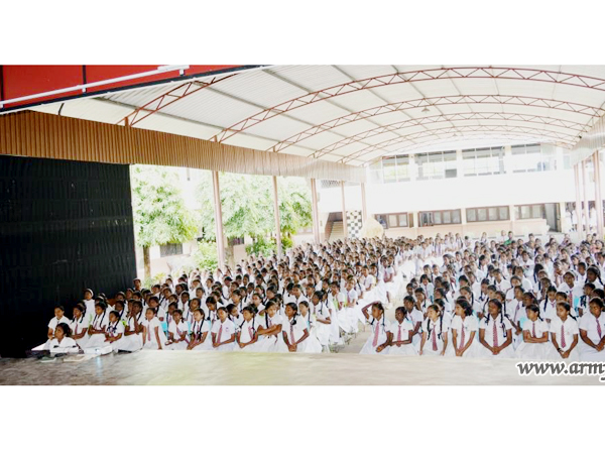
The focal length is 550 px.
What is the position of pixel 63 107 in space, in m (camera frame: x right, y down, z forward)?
(-4.33, -2.16, 9.78)

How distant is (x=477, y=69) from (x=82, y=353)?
412 inches

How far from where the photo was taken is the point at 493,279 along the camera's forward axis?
30.4 feet

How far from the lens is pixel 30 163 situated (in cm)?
753

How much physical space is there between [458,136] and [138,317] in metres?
21.8

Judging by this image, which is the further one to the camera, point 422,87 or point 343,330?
point 422,87

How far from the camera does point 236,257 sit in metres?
26.2

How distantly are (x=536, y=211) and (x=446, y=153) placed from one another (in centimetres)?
598

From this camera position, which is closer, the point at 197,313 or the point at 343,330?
the point at 197,313

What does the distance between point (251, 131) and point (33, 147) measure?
8.38 meters

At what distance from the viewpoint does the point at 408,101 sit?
638 inches

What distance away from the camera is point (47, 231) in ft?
25.5

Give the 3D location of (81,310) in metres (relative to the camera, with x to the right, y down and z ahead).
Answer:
(-3.07, 1.15, 7.50)

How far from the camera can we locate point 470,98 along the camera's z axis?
16.5m

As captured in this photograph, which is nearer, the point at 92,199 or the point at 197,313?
the point at 197,313

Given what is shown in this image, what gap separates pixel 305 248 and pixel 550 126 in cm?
1087

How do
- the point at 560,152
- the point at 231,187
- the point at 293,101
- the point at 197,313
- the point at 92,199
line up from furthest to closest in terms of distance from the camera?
the point at 560,152 → the point at 231,187 → the point at 293,101 → the point at 92,199 → the point at 197,313

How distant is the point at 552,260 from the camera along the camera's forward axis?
11696mm

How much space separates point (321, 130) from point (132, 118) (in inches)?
317

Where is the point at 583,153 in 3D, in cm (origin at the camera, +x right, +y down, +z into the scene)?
(1013, -264, 1999)

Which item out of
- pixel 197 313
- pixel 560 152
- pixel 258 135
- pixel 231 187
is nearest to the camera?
pixel 197 313

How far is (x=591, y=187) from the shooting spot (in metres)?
29.7

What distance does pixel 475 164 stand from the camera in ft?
101
